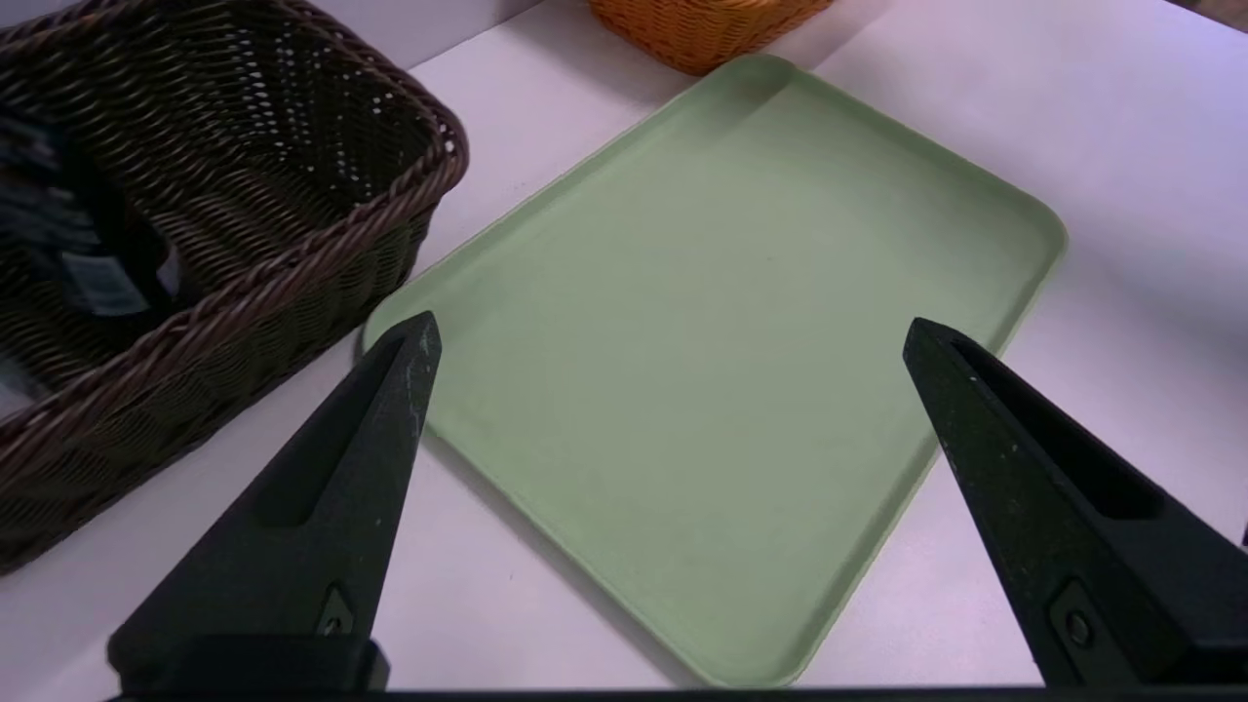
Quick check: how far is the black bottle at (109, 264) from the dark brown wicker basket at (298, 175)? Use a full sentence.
In the real scene, the black bottle at (109, 264) and the dark brown wicker basket at (298, 175) are separated by 14.5 centimeters, point to point.
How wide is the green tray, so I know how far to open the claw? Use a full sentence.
The true width of the green tray is 27.4 centimeters.
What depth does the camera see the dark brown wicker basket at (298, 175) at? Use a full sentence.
From the lens, the dark brown wicker basket at (298, 175) is about 37.9 centimeters away.
